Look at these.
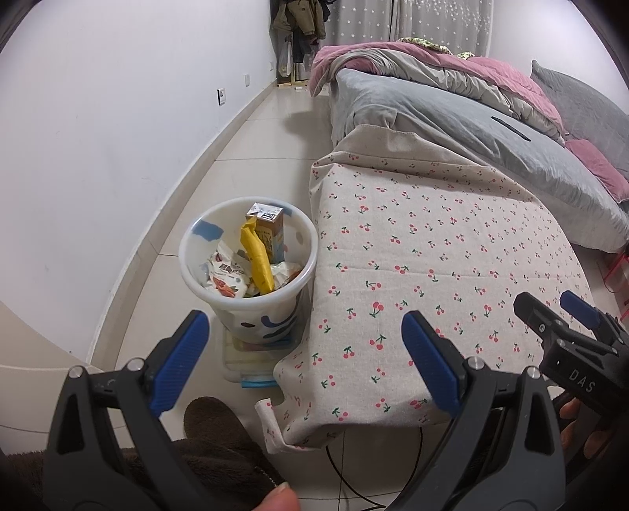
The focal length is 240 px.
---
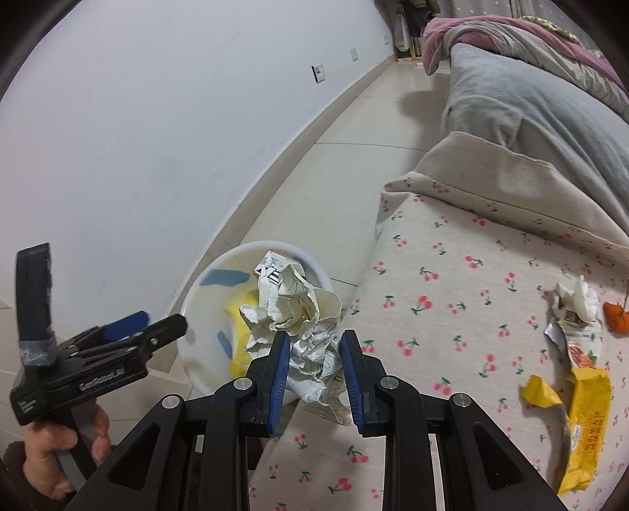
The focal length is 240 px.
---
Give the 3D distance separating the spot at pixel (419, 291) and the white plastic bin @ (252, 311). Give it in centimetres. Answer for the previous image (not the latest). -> Around 18.5 centimetres.
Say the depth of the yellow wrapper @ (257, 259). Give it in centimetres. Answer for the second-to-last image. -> 29.0 centimetres or so.
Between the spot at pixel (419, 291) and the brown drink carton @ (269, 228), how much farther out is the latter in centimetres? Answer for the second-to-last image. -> Estimated 9.1 centimetres.
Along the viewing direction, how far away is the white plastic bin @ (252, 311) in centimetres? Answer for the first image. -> About 25.1 centimetres.
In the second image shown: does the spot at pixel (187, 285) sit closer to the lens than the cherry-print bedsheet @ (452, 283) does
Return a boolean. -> false
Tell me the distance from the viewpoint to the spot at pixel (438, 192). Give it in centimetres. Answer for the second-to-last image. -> Roughly 37.4 centimetres from the viewpoint.
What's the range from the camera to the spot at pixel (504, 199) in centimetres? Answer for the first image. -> Close to 37.5 centimetres.
